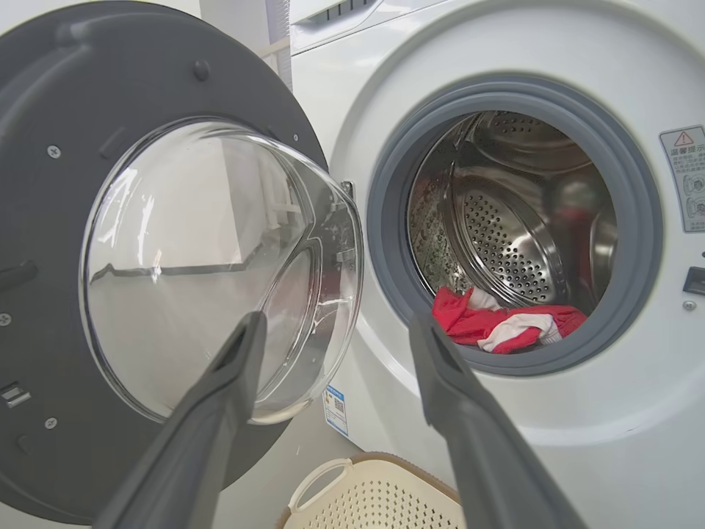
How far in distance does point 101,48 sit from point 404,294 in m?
0.432

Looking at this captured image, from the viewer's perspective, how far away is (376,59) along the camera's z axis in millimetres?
427

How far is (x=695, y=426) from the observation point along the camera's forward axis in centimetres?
29.1

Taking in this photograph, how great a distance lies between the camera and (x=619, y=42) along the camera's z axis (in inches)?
11.20

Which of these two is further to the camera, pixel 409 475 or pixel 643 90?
pixel 409 475

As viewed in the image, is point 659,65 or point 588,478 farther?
point 588,478

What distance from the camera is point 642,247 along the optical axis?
30.7 centimetres

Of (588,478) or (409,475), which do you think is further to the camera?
(409,475)

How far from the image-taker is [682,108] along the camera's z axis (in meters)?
0.270

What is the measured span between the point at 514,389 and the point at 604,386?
0.304ft

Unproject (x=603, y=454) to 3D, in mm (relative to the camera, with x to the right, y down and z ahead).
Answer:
(245, 185, 348)

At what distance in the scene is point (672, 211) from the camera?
0.948 ft

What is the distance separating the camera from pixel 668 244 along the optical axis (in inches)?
11.63

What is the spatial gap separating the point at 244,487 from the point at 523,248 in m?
0.693

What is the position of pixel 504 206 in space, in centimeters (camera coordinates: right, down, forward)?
(29.9, -11.4, 74.6)

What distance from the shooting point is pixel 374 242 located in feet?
1.684

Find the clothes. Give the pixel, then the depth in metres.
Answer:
[502, 324], 0.449 metres

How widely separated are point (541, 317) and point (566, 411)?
10.5 centimetres
